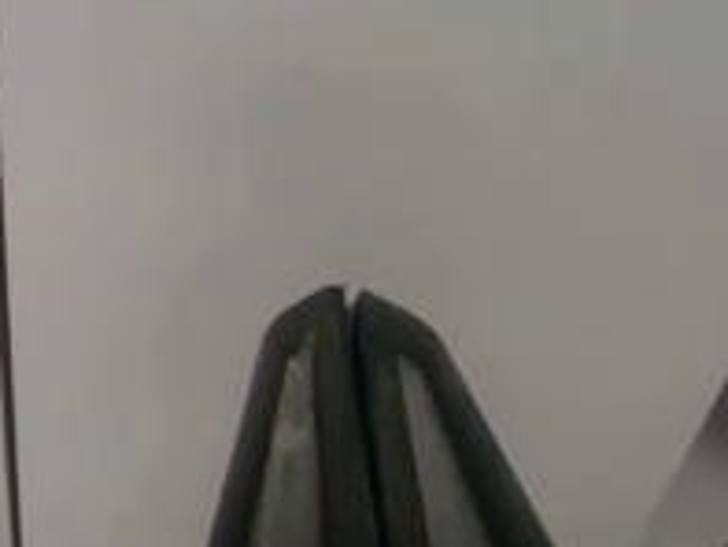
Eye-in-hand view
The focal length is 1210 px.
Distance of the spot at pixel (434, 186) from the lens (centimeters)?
Around 27.6 cm
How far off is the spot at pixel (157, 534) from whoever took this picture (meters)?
Around 0.347 m
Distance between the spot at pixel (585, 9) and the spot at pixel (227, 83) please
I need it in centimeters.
Around 7.3 cm
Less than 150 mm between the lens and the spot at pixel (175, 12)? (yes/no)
No
